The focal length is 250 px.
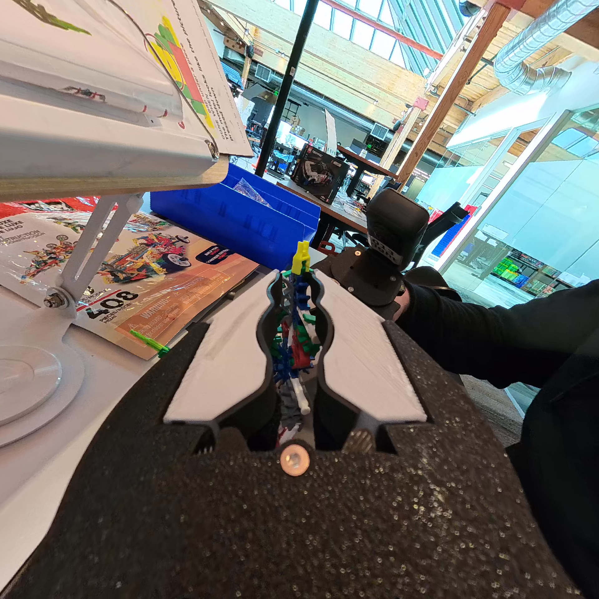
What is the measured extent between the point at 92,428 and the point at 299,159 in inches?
78.83

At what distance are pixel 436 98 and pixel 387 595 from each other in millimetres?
6944

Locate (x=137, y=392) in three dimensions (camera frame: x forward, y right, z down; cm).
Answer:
(6.9, -4.5, 2.5)

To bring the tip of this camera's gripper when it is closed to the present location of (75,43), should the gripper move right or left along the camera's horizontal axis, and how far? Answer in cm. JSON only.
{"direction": "left", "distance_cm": 8.6}

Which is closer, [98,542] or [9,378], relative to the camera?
[98,542]

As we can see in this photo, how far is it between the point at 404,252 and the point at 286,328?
0.415 ft

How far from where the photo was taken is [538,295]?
3.794 meters

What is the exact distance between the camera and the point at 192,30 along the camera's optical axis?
203mm

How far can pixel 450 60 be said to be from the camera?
3838 millimetres

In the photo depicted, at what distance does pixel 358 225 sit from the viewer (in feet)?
5.152

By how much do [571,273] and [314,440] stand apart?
4188 mm

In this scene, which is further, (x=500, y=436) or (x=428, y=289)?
(x=500, y=436)

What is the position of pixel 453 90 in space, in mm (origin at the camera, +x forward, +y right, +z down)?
(3012, 1849, -2511)

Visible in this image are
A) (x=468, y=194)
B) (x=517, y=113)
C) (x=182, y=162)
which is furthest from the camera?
(x=468, y=194)

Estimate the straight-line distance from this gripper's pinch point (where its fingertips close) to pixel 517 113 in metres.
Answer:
5.095

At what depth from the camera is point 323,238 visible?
183.0 cm

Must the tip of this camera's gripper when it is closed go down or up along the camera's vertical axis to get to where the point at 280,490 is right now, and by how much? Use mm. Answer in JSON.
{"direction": "down", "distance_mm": 51}

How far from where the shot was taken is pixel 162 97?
131 mm

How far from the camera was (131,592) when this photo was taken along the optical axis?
3.7cm

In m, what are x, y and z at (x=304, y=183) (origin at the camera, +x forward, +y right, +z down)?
(1.794, 0.032, -0.829)

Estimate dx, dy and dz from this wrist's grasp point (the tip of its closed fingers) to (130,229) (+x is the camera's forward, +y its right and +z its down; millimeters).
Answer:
(209, -243, -85)

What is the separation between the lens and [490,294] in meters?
4.114

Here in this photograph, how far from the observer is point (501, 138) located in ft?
13.390

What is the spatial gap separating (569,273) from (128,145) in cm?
433.4

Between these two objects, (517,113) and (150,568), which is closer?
(150,568)

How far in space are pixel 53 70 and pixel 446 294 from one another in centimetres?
51.8

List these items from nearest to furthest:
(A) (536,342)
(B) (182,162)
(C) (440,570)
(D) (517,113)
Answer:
(C) (440,570) < (B) (182,162) < (A) (536,342) < (D) (517,113)
